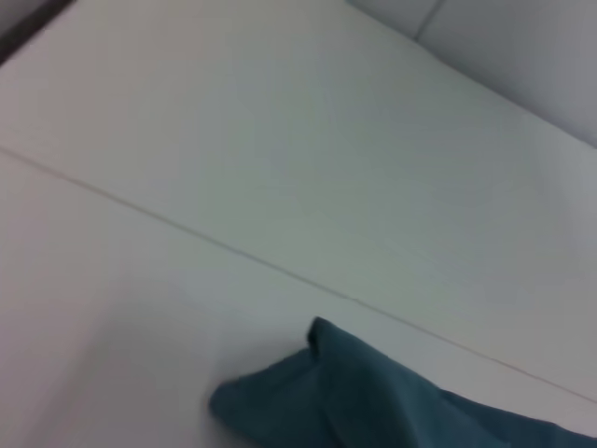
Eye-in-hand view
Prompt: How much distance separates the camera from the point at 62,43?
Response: Around 44.2 cm.

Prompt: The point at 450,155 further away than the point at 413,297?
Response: yes

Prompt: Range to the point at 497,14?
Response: Maybe 82.3 cm.

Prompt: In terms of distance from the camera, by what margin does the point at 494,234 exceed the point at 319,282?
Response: Close to 17.4 cm.

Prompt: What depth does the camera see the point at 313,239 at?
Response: 42.3 cm.

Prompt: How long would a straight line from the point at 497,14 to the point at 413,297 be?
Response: The distance is about 56.8 cm.

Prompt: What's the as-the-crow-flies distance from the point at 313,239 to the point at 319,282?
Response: My estimate is 4.2 cm.

